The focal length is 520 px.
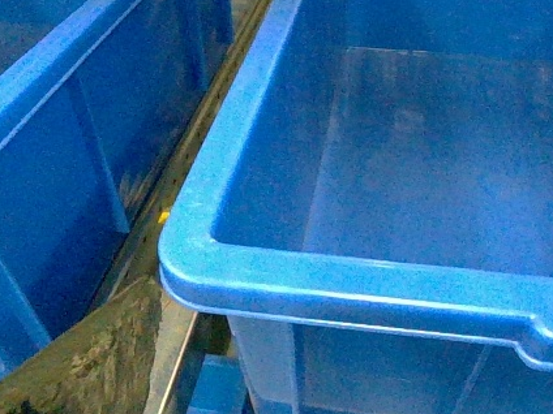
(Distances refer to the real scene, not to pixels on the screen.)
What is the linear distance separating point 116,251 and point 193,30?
211 millimetres

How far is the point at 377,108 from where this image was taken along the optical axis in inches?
20.87

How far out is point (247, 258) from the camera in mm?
161

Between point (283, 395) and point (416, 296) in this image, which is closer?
point (416, 296)

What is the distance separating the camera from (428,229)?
40.7 cm

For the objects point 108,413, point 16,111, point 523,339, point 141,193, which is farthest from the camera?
point 141,193

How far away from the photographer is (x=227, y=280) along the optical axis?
0.156 meters

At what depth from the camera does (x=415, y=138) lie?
19.33 inches

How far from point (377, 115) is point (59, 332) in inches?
13.67

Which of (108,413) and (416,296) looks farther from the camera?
(416,296)

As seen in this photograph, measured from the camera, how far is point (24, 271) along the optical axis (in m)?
0.273

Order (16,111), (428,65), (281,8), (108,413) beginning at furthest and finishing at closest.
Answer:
(428,65) > (281,8) > (16,111) > (108,413)

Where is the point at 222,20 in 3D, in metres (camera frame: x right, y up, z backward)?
(-0.055, 0.193, -0.534)

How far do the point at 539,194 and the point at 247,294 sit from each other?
1.176 feet

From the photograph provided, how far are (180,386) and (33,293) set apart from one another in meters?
0.092

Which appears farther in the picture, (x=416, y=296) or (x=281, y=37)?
(x=281, y=37)

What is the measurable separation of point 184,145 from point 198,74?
8.1 cm

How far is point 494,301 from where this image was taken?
145 mm

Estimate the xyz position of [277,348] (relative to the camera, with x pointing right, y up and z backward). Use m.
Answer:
(0.001, -0.051, -0.191)

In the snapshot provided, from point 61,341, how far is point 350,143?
1.413ft

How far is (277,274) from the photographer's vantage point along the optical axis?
156 millimetres

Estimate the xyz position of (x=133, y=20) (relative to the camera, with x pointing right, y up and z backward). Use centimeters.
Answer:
(-9.4, 12.4, -34.8)

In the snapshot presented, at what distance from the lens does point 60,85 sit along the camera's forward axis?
0.865 feet
